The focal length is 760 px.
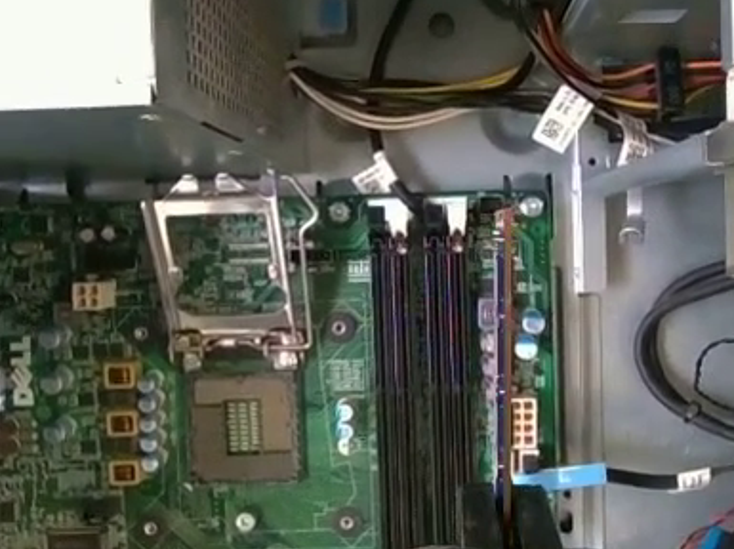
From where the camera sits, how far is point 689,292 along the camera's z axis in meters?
0.275

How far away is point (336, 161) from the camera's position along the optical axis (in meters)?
0.294

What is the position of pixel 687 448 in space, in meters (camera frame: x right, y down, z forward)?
(0.129, 0.071, 0.292)

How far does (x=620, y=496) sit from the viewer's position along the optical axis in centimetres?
29.5

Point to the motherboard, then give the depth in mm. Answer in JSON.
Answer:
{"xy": [71, 441], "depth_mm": 301}

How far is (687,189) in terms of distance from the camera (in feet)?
0.935

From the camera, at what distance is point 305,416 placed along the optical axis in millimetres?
291

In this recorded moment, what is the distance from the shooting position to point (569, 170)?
285 mm

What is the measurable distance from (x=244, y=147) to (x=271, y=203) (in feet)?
0.163

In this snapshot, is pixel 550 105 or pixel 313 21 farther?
pixel 313 21

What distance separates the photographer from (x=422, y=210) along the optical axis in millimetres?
272

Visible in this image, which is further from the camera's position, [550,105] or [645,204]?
[645,204]

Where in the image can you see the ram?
[498,326]

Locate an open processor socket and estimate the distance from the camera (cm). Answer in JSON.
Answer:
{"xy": [243, 427], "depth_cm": 29.2}

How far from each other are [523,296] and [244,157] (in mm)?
116

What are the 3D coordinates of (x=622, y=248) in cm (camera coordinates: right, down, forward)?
(10.1, -1.0, 28.9)

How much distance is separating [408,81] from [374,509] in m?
0.163

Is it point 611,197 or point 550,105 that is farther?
point 611,197

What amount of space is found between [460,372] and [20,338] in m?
0.168

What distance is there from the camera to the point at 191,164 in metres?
0.240
